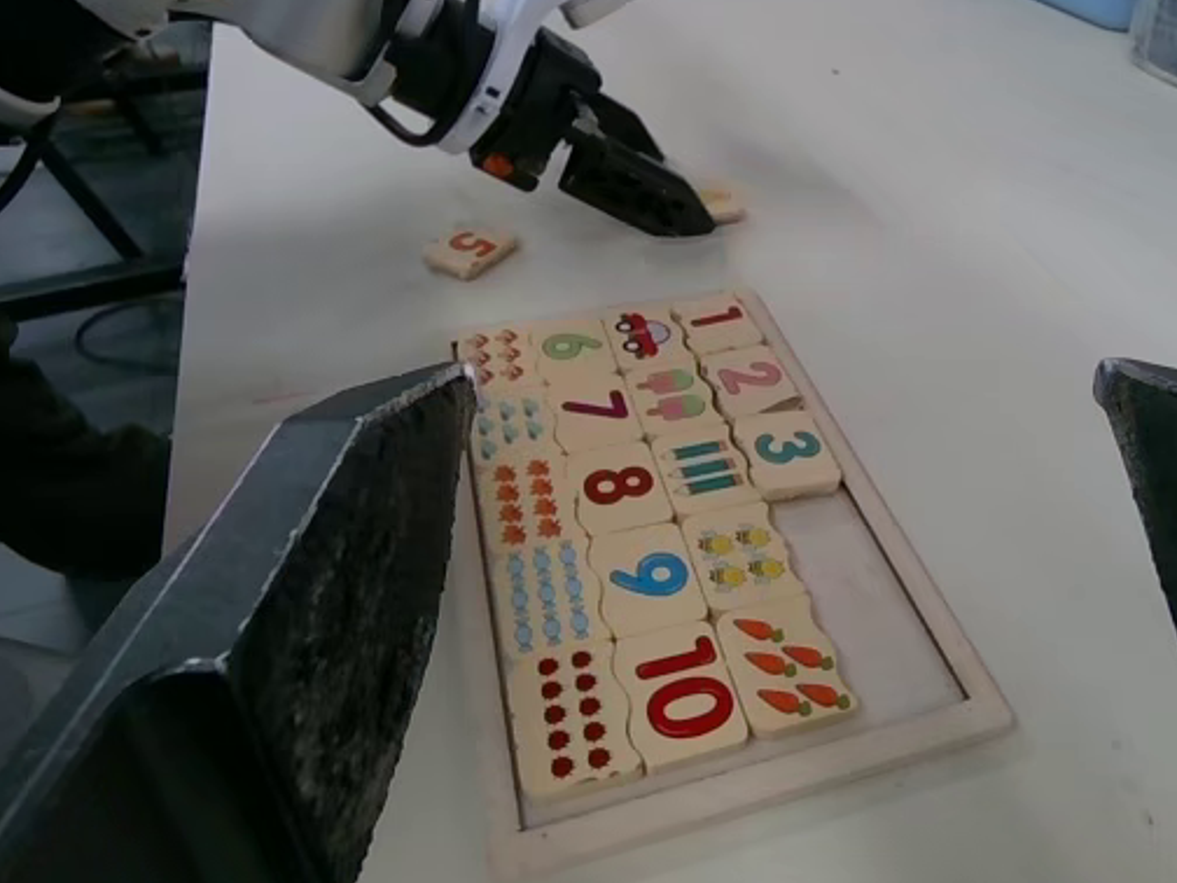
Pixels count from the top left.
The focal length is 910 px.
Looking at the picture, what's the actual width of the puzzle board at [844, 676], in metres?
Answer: Close to 0.128 m.
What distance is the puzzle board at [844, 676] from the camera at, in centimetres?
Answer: The camera is 23.3 cm from the puzzle board at [844, 676].
